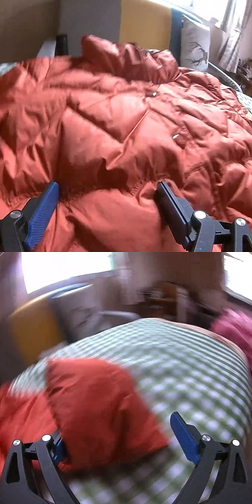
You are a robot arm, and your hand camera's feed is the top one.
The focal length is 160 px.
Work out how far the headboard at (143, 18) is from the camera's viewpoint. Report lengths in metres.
0.853 metres
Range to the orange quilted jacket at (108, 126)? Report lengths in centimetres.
14.8 centimetres
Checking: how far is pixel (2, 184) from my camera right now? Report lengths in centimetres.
9.3 centimetres
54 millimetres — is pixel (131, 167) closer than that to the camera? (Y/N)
N
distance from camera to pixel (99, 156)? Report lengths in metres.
0.119 metres
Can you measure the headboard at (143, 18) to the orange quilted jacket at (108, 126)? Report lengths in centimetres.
101.7 centimetres
